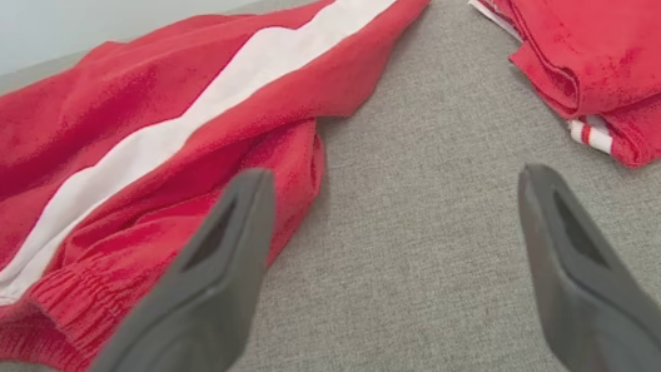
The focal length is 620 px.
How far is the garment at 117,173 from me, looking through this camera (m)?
0.267 meters
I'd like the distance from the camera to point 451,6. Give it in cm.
37.2 centimeters
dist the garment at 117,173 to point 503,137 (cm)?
16.6 centimeters
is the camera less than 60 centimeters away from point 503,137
yes
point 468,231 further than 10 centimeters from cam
yes
